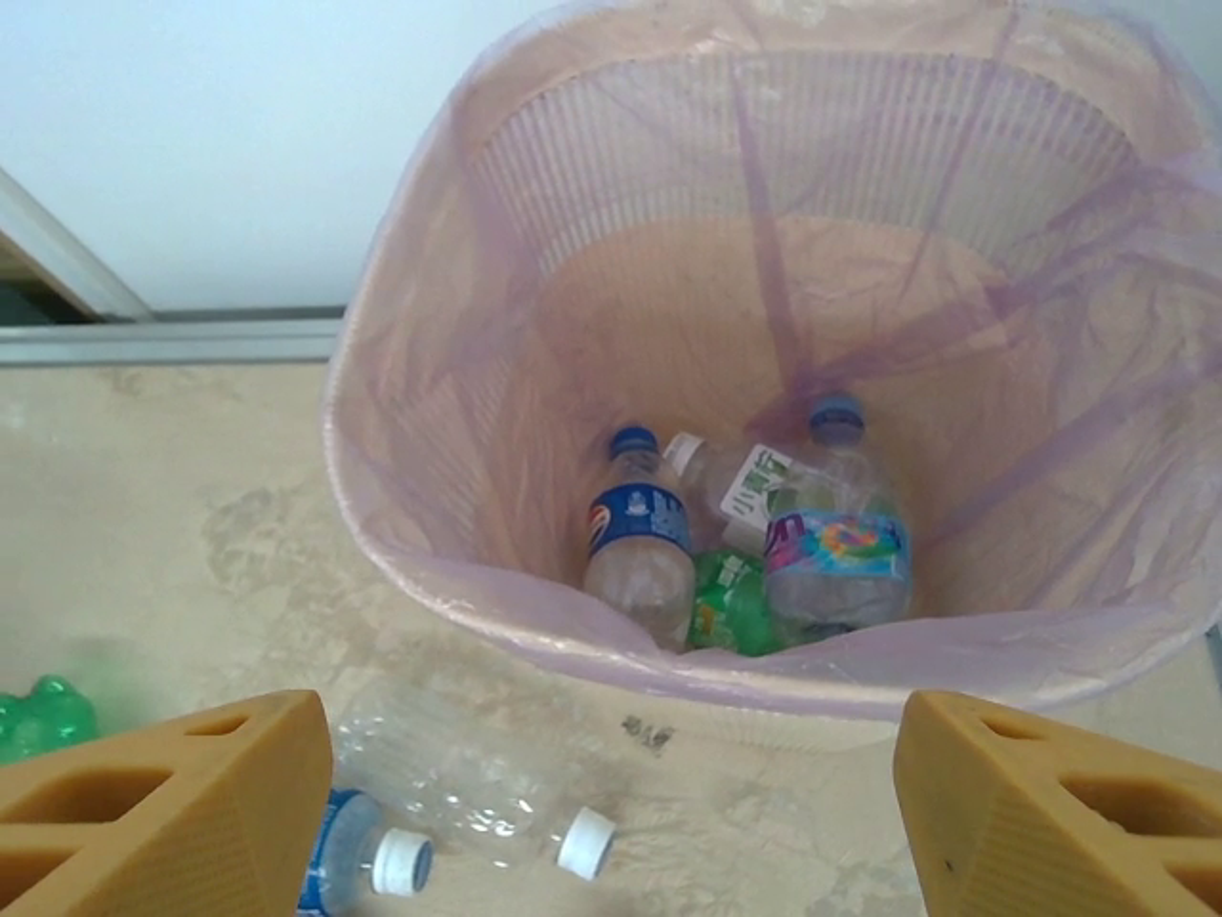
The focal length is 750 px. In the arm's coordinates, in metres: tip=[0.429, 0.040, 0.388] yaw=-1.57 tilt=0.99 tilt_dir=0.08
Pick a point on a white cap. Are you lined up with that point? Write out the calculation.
White cap: at (587, 845)
Where the gripper would land, going straight down: (697, 848)
Error right in the image: about -0.055 m
Error up in the image: about 0.000 m
Image right, in the arm's axes = (cos(yaw), sin(yaw)) = (cos(-1.57), sin(-1.57)) = (0.001, -1.000)
Image up, in the arm's axes = (-sin(yaw), cos(yaw)) = (1.000, 0.001)
Move = error right * image right + error up * image up = -0.055 * (0.001, -1.000) + 0.000 * (1.000, 0.001) = (0.000, 0.055) m
Target = tip + move = (0.429, 0.040) + (0.000, 0.055) = (0.429, 0.095) m
Length of the move = sqrt(0.000^2 + 0.055^2) = 0.055 m
Lined up (within 0.02 m)? 0.055 >= 0.02, so no
